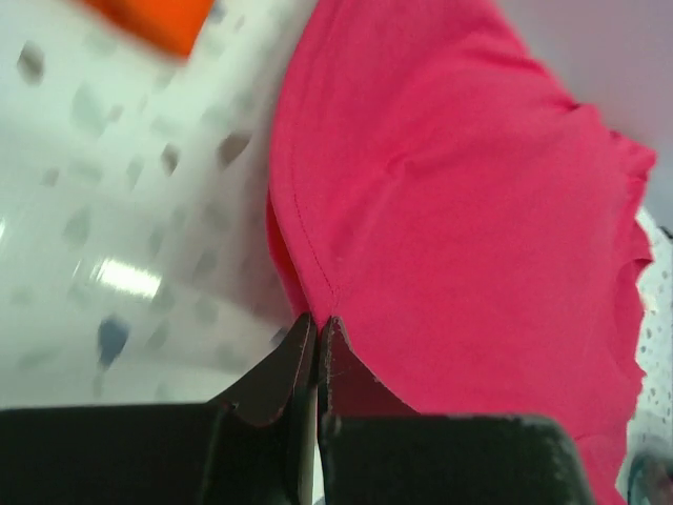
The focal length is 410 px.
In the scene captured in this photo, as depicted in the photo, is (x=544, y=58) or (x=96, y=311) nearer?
(x=96, y=311)

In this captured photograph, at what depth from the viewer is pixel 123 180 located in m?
0.20

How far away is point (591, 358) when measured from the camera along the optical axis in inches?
16.78

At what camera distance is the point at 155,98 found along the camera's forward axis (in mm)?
209

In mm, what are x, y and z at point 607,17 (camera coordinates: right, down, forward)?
(273, -247, 420)

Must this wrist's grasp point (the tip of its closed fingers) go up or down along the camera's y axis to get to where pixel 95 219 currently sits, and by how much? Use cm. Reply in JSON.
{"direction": "up", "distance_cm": 4.1}

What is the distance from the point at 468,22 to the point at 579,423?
0.40 metres

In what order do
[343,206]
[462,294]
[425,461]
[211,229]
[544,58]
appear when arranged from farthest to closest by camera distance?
[544,58] > [462,294] > [343,206] > [211,229] > [425,461]

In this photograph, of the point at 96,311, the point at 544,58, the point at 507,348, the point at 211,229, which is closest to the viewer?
the point at 96,311

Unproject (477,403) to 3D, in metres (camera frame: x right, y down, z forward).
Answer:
(0.105, 0.115, 0.319)

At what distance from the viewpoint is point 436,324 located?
296mm

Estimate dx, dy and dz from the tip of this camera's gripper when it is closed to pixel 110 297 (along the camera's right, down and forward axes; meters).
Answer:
(-0.099, -0.005, 0.040)

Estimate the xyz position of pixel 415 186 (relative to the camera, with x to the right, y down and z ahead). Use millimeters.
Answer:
(53, -50, 300)

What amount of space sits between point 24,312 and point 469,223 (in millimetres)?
286

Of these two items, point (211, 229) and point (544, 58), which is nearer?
point (211, 229)

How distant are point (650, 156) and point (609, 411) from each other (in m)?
0.35

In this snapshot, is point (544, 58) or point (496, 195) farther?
point (544, 58)

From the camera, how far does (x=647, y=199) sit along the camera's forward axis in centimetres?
69.8

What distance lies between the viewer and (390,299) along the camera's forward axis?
27.3cm

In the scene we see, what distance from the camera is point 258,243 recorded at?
0.24 m

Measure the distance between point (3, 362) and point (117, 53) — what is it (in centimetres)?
15.0

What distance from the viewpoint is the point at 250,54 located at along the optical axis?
0.25 metres

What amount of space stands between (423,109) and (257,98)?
0.13 m

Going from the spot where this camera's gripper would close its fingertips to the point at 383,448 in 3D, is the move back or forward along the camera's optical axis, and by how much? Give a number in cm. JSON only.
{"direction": "back", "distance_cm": 11.7}

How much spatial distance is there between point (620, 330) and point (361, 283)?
40.6cm

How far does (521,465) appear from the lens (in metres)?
0.03

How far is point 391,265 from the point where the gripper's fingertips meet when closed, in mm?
137
